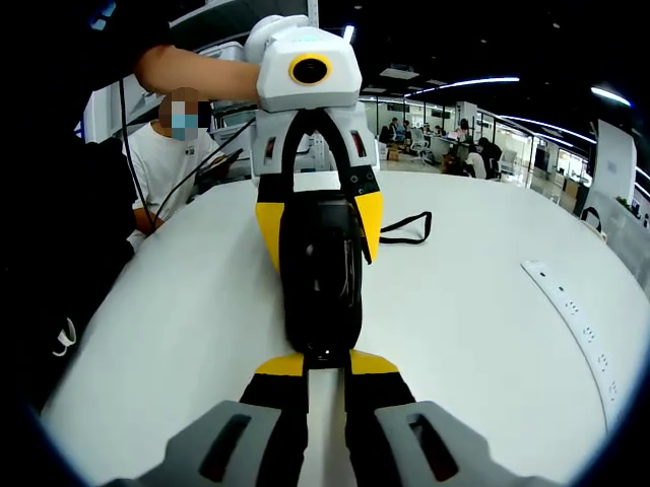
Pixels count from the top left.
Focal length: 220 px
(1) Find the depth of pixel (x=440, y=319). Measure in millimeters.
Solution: 141 mm
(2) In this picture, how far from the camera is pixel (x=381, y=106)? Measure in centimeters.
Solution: 472.9 cm
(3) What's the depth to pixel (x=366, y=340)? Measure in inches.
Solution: 5.3 in
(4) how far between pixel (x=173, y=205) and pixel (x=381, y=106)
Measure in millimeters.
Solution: 5838 mm
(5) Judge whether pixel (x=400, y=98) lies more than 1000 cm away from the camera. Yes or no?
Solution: No
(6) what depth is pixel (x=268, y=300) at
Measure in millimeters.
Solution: 168 mm
